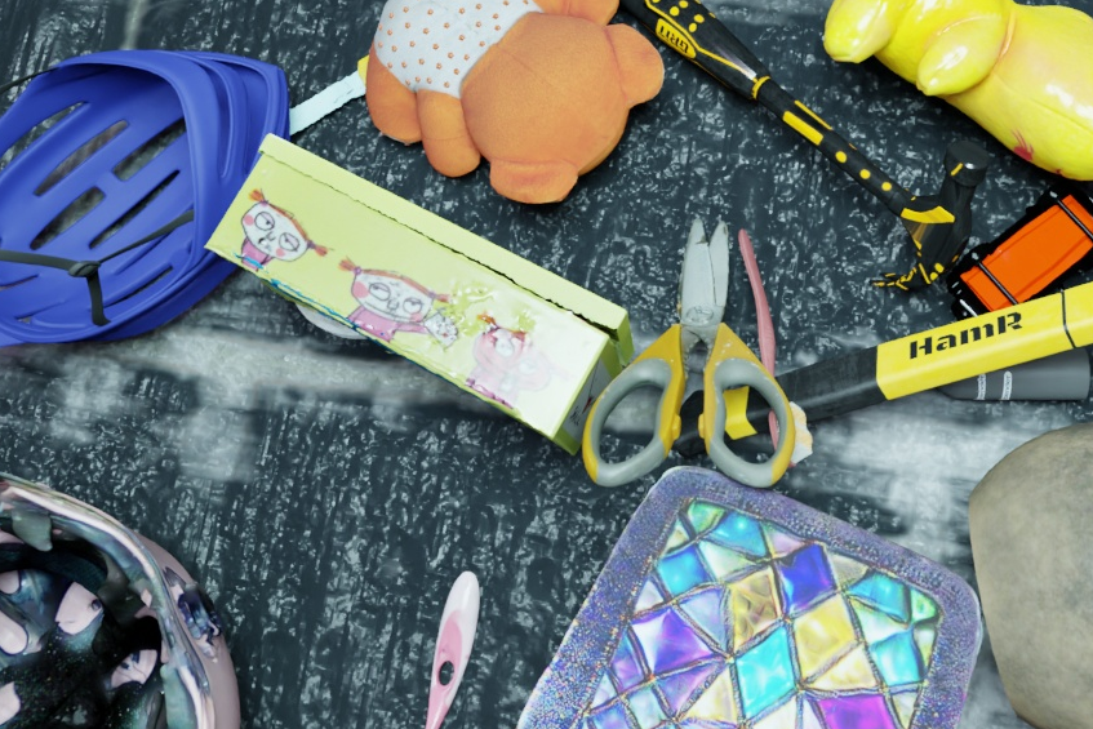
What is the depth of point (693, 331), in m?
0.648
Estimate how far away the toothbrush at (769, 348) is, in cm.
67.0
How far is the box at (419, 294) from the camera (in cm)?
67.4
